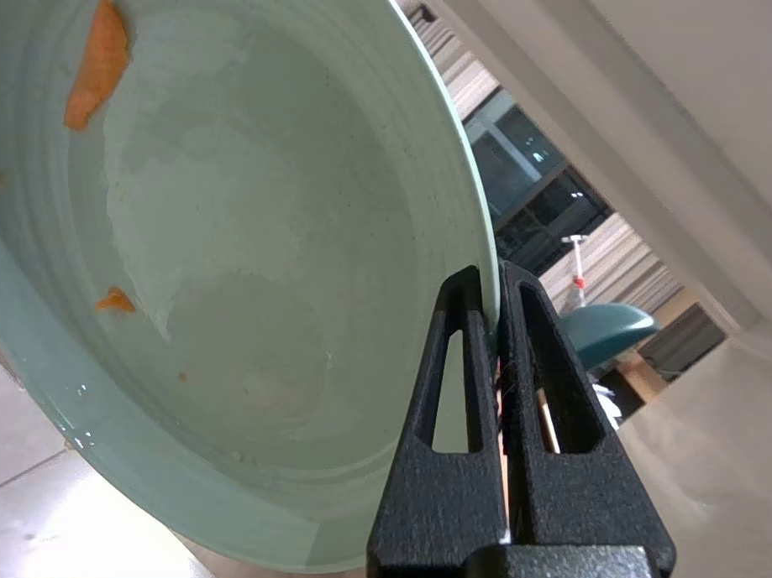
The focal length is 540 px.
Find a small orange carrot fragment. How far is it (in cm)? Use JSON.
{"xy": [106, 57], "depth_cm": 17.4}
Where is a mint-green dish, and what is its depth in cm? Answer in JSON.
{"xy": [259, 195], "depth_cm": 18.0}
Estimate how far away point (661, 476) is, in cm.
61.4
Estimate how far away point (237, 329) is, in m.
0.205
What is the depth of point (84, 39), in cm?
17.1
